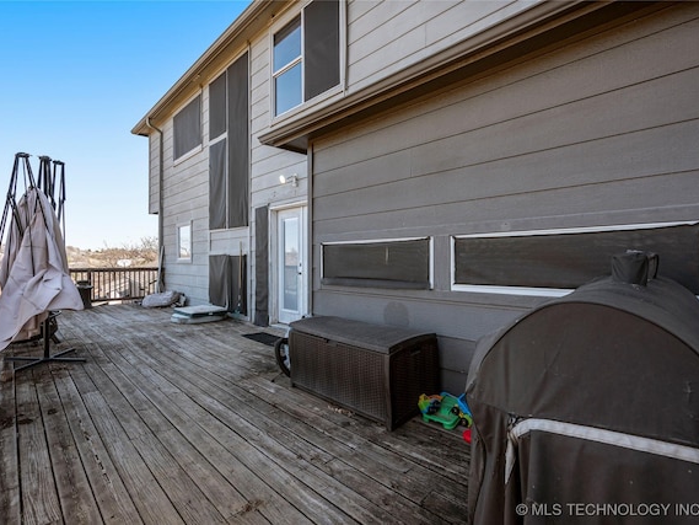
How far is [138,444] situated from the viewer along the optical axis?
2092 mm

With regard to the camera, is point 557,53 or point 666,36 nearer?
point 666,36

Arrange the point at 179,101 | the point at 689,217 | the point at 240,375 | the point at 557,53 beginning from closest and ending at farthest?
the point at 689,217 < the point at 557,53 < the point at 240,375 < the point at 179,101

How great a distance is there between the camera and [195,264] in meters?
7.37

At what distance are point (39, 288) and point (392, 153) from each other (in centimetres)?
352

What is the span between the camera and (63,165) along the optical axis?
3.86 metres

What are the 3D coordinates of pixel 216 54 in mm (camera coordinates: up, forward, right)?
(3708, 6099, -2375)

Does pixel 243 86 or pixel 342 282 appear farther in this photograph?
pixel 243 86

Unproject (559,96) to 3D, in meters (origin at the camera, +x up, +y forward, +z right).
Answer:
(1.03, 2.13, 1.30)

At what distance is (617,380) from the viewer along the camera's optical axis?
902 millimetres

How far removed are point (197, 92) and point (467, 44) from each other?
6846mm

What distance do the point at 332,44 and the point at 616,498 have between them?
4.60 m

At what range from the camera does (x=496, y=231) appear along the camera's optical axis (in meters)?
2.38

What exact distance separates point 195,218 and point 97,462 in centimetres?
611

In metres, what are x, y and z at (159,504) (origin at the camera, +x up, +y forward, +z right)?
(-1.12, 1.58, -0.88)

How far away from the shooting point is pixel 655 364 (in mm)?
865

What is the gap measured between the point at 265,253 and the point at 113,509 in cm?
407

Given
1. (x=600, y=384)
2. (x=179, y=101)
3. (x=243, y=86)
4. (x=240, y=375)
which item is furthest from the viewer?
(x=179, y=101)

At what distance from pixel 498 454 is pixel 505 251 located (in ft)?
5.10

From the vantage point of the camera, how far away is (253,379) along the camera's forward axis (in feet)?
10.5

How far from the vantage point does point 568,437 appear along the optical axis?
0.94 m

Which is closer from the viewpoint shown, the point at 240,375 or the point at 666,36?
the point at 666,36

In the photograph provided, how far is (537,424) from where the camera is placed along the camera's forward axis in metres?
0.99
